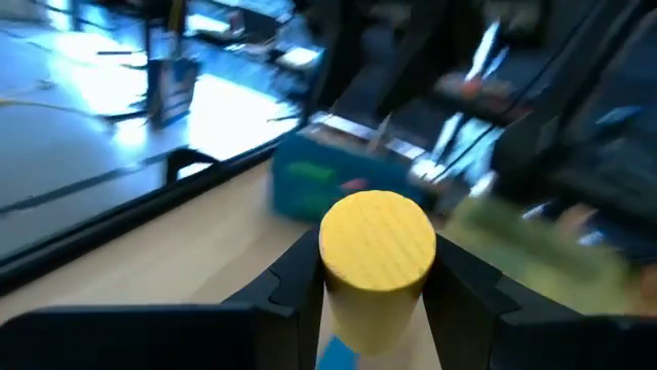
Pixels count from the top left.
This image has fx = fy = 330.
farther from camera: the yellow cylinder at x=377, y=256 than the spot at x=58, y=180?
no
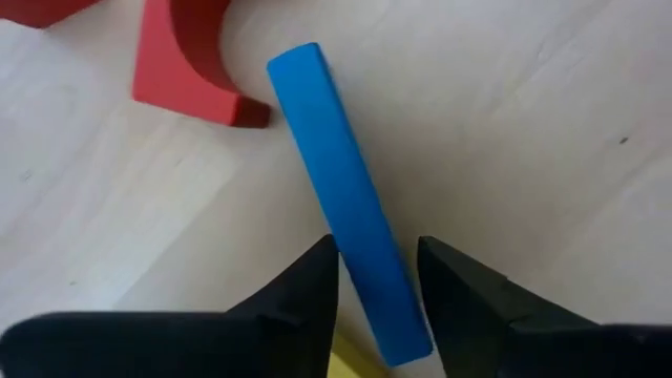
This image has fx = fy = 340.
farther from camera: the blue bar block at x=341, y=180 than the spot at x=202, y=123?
no
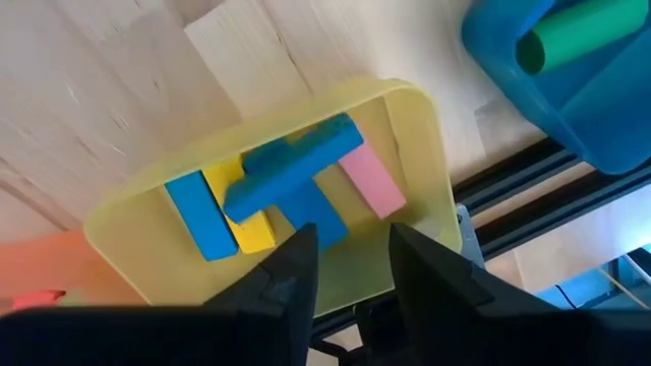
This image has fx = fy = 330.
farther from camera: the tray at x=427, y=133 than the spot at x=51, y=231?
no
